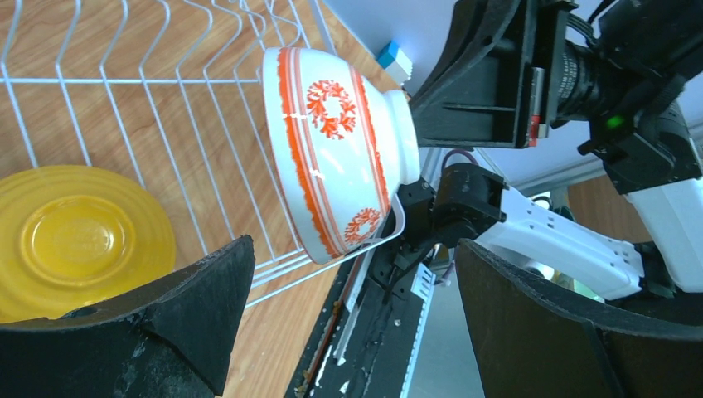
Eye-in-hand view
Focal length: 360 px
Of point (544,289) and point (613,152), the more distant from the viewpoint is point (613,152).
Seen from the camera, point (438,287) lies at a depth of 53.3 cm.
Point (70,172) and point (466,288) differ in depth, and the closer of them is point (466,288).
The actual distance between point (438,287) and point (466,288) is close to 41.8 cm.
